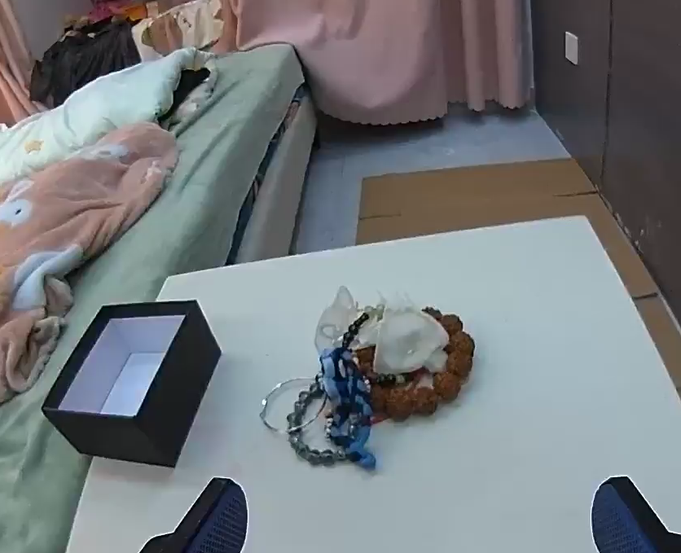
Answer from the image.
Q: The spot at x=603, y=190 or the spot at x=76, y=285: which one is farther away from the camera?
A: The spot at x=603, y=190
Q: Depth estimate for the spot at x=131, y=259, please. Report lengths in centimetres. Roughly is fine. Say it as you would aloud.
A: Fifty-nine centimetres
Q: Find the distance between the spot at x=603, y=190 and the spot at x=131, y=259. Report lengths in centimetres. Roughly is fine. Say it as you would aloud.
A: One hundred fifteen centimetres
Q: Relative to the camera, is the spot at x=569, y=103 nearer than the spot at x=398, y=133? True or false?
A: True
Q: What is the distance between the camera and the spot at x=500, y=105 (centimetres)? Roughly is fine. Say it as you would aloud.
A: One hundred seventy-nine centimetres
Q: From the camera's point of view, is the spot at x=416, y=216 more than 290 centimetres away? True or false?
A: False
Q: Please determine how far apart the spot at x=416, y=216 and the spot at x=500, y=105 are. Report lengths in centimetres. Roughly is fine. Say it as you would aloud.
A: Seventy-nine centimetres
